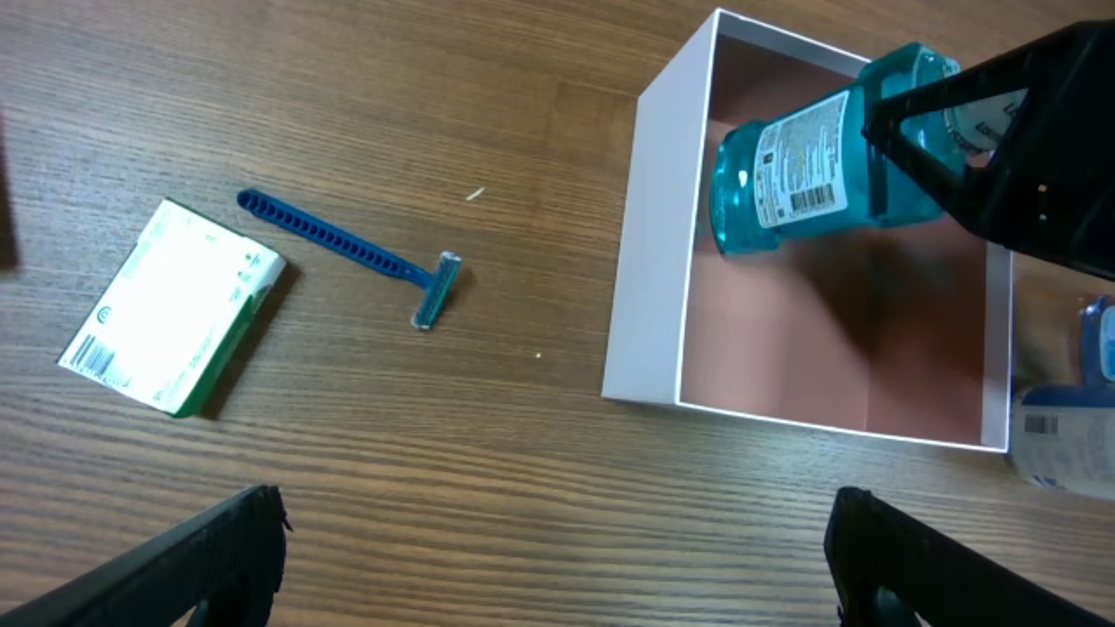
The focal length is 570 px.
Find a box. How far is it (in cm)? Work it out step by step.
Location: (168, 321)
Edges: (124, 392), (222, 227)
Span in pixels = sqrt((222 - 124)^2 + (392 - 227)^2) = 192 px
True span ≈ 8.4 cm
Depth = focal length * true span / span in pixels = 570 * 8.4 / 192 = 24.9 cm
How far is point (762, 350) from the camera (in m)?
0.355
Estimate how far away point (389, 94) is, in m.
0.315
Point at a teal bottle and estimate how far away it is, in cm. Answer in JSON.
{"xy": [804, 185], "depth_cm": 27.4}
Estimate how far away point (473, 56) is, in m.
0.330
